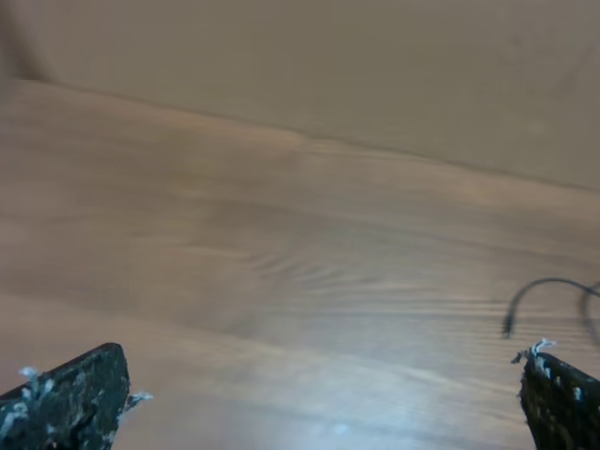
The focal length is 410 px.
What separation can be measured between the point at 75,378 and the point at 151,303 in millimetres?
482

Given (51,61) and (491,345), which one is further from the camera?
(51,61)

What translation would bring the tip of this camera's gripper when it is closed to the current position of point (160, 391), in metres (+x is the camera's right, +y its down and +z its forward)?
(-0.165, 0.157, 0.381)

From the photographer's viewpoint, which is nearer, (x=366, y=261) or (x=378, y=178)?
(x=366, y=261)

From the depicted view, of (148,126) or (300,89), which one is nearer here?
(300,89)

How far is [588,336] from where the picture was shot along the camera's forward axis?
1.780ft

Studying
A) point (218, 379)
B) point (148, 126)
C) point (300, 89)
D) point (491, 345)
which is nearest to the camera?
point (218, 379)

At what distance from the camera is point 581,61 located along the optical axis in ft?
1.712

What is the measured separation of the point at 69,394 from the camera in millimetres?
78

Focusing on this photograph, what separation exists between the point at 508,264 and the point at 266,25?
1.646ft

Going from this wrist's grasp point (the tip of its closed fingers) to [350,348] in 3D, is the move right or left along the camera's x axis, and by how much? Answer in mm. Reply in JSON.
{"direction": "right", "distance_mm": 59}

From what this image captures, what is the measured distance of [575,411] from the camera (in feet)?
0.236

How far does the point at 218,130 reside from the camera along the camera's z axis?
707 millimetres

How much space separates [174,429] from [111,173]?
386 mm

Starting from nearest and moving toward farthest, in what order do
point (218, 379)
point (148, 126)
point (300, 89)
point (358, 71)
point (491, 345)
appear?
point (218, 379)
point (491, 345)
point (358, 71)
point (300, 89)
point (148, 126)

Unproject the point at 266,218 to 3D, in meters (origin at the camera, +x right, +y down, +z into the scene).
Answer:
(-0.048, -0.010, 0.616)

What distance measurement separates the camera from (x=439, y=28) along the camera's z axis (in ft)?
1.736

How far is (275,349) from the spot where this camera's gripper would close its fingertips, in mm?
433

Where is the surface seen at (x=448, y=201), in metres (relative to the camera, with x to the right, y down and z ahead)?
(0.247, -0.039, 0.658)

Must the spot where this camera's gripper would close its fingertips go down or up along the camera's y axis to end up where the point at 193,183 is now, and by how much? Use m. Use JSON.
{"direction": "up", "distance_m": 0.099}

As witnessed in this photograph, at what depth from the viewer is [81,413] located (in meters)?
0.083

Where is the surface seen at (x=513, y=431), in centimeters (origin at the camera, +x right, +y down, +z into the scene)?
(25.9, 25.2, 47.1)

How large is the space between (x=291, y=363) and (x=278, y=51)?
440 millimetres

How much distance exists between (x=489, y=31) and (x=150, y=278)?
0.555 metres

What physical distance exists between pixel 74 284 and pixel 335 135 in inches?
18.02

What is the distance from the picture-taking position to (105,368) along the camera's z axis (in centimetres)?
9.0

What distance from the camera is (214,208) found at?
2.034ft
